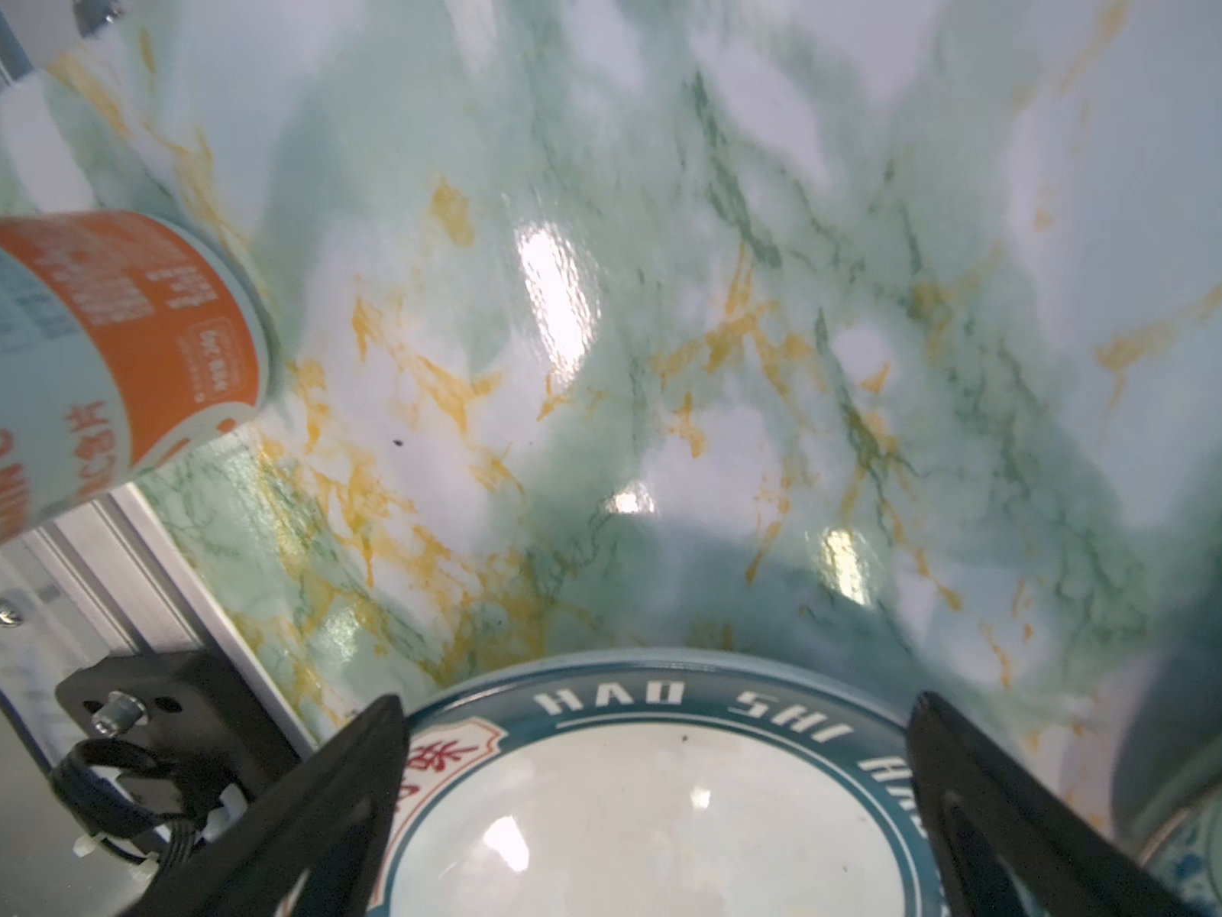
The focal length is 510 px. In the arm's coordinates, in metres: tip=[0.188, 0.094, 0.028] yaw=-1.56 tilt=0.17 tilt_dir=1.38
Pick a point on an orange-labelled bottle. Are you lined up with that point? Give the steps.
Orange-labelled bottle: pixel (70, 341)
Spot straight below the gripper: (664, 612)
Gap right in the picture ≈ -0.084 m
Gap up in the picture ≈ 0.066 m
Picture right, in the arm's axes = (cos(yaw), sin(yaw)) = (cos(-1.56), sin(-1.56)) = (0.011, -1.000)
Picture up, in the arm's axes = (-sin(yaw), cos(yaw)) = (1.000, 0.011)
Move = gap right · picture right + gap up · picture up = -0.084 · (0.011, -1.000) + 0.066 · (1.000, 0.011) = (0.065, 0.085) m
New position = tip + move = (0.188, 0.094) + (0.065, 0.085) = (0.253, 0.179) m
Length of the move = √(0.065² + 0.085²) = 0.107 m
Lined up (within 0.02 m)? 0.107 ≥ 0.02, so no
